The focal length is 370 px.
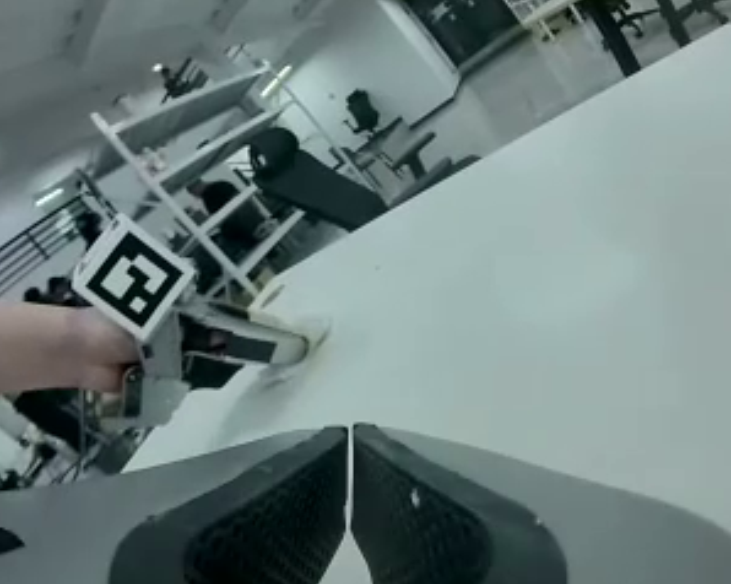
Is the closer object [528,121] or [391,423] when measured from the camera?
[391,423]

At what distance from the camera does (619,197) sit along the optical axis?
208 mm

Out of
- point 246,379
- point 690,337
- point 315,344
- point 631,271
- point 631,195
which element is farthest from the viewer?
point 246,379

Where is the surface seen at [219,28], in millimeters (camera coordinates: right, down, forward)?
(-1650, -2967, 3417)

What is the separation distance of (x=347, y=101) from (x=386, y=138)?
843mm

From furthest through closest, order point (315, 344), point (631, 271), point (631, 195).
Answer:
1. point (315, 344)
2. point (631, 195)
3. point (631, 271)

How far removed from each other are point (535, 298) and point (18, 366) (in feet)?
1.163

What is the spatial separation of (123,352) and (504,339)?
265 millimetres

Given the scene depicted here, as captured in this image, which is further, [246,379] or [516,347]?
[246,379]

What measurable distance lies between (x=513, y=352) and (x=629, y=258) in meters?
0.078

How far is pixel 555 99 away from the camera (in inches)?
106.96

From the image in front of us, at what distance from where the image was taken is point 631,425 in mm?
119

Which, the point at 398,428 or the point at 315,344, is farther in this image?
the point at 315,344

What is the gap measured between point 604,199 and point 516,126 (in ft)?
10.659

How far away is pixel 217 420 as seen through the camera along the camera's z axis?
0.383 m

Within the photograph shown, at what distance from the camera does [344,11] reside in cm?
460.9

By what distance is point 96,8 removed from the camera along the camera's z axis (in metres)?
1.777

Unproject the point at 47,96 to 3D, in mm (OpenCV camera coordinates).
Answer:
(-2769, -1636, 2338)

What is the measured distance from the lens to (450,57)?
5.295 meters

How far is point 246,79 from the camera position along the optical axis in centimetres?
288.2

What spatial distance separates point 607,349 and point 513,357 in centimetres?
4.8

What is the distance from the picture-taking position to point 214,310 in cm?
30.0

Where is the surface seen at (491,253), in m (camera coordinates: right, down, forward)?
(0.094, -0.027, 0.269)
